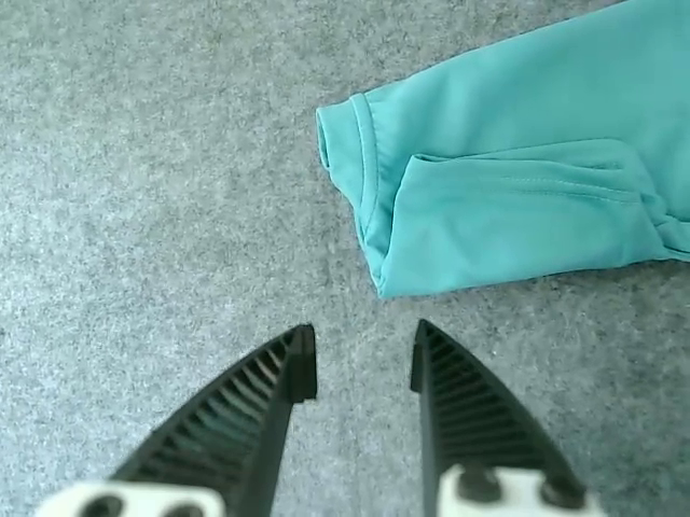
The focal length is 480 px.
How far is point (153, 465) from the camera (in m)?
0.08
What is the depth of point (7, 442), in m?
0.33
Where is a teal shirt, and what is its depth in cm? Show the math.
Pixel: (519, 184)
Endpoints: (500, 42), (529, 276)
Apparent size = sqrt((529 - 500)**2 + (276 - 42)**2) = 236 px
Real size ~ 12.3 cm
Distance from the camera = focal length * real size / apparent size = 480 * 12.3 / 236 = 25.0 cm
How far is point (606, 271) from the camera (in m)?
0.25
